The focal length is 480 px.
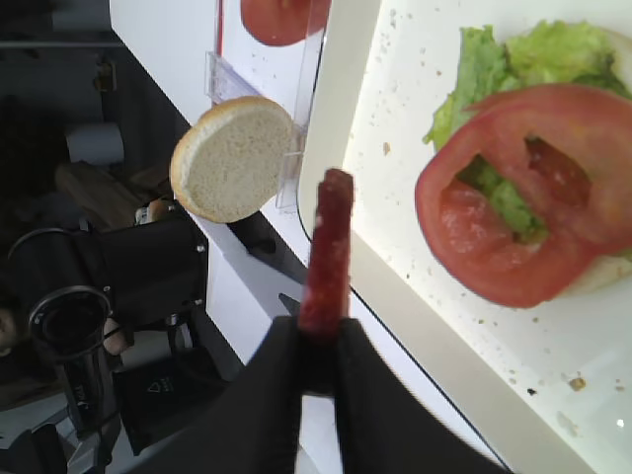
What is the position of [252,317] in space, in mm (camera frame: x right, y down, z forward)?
(-64, 92, 466)

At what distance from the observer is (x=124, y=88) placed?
3.432m

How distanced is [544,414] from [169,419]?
106.82 inches

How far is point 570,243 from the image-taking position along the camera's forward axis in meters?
0.155

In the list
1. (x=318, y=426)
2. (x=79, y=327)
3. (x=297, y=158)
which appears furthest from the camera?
(x=318, y=426)

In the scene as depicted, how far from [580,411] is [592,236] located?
0.280 feet

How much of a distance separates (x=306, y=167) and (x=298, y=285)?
22.1cm

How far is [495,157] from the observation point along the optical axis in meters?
0.161

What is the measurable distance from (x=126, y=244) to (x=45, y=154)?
11.200ft

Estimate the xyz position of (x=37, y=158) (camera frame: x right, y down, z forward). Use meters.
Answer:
(-1.926, -0.435, 3.327)

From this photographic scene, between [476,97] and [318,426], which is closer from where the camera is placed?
[476,97]

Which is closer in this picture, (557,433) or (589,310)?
(589,310)

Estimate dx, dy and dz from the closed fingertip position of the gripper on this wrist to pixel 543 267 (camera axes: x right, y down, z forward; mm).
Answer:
(77, -18, 47)

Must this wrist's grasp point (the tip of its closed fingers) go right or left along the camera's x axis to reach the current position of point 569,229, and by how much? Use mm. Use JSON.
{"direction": "right", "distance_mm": 79}

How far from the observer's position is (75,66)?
3.259 meters

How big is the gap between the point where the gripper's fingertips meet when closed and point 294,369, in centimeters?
2.1

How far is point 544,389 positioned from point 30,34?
3.258m

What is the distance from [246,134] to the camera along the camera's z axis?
0.940ft

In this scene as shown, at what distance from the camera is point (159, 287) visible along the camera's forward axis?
1.476 feet

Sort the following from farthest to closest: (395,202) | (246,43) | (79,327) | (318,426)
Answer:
(318,426) > (79,327) > (246,43) > (395,202)

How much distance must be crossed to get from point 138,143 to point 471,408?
11.664ft

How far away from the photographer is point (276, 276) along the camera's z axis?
466 millimetres

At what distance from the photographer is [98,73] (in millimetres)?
3351

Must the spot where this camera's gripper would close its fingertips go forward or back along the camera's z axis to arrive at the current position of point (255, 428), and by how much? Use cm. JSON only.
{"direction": "back", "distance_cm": 4.7}

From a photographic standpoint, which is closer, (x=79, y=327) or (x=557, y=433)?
(x=557, y=433)

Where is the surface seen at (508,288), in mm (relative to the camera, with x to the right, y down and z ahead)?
(69, 25, 178)

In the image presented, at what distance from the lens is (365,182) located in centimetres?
27.5
